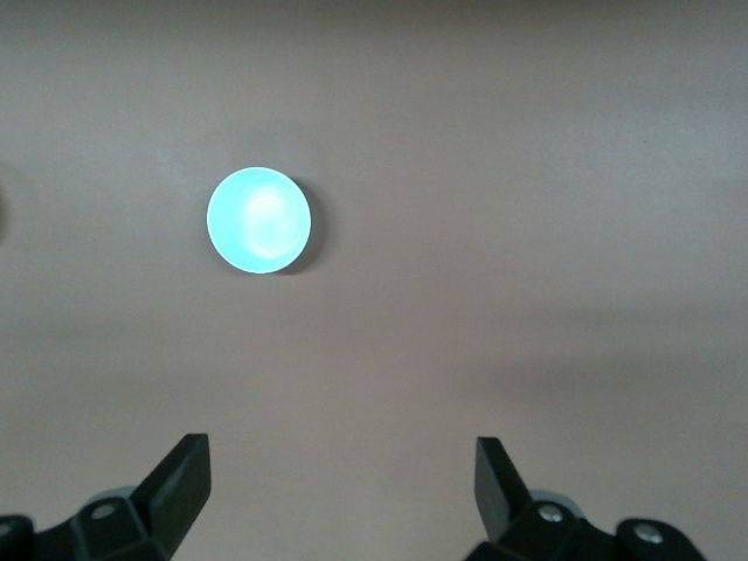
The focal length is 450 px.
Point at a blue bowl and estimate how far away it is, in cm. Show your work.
Position in the image: (260, 221)
Opposite edges: (258, 167), (258, 272)
Span in the image = 272 - 167 = 105 px
Real span: about 12.1 cm
Depth = focal length * real span / span in the image = 450 * 12.1 / 105 = 51.9 cm
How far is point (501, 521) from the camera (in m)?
0.12
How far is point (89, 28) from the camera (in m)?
0.54
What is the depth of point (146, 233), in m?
0.56
